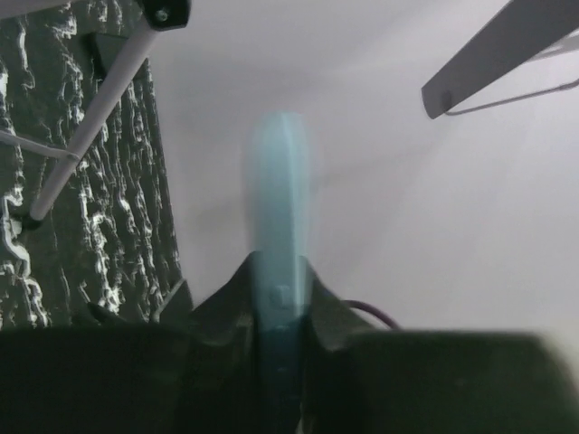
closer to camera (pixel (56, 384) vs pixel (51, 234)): pixel (56, 384)
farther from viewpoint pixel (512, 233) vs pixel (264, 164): pixel (512, 233)
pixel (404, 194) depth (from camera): 0.698 metres
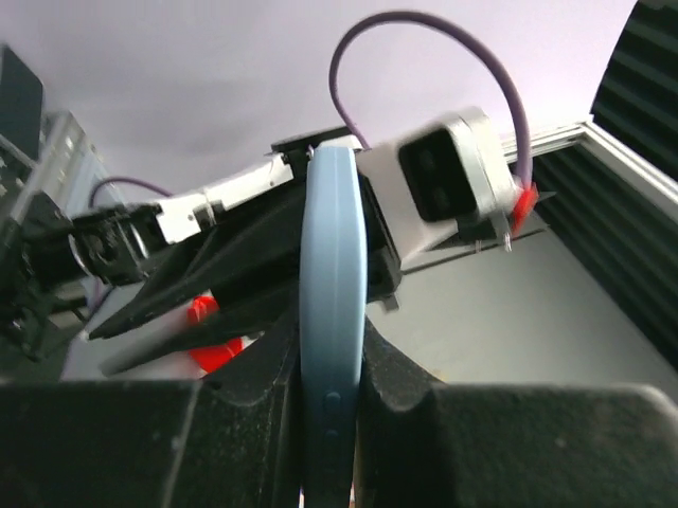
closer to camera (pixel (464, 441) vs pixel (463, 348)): pixel (464, 441)
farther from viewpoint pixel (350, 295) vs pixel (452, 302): pixel (452, 302)
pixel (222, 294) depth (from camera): 0.197 metres
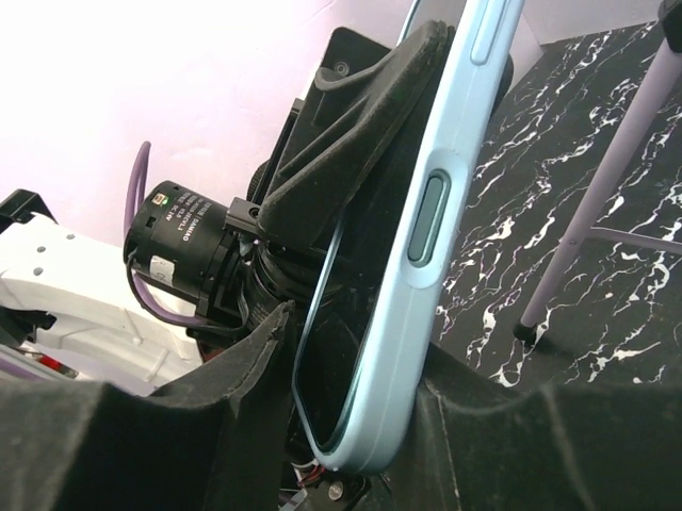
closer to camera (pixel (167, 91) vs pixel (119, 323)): pixel (119, 323)
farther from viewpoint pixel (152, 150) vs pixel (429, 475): pixel (152, 150)
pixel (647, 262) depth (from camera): 0.392 metres
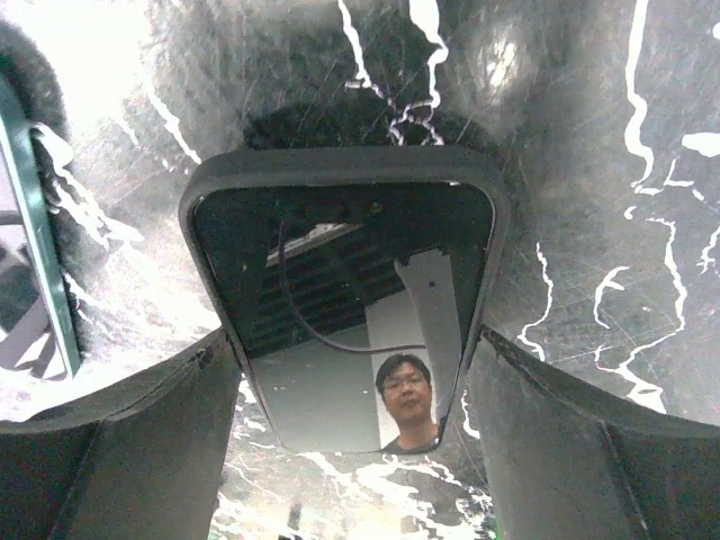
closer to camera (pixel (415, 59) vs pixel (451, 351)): pixel (415, 59)
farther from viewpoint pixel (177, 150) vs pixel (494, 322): pixel (494, 322)
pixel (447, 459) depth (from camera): 0.226 metres
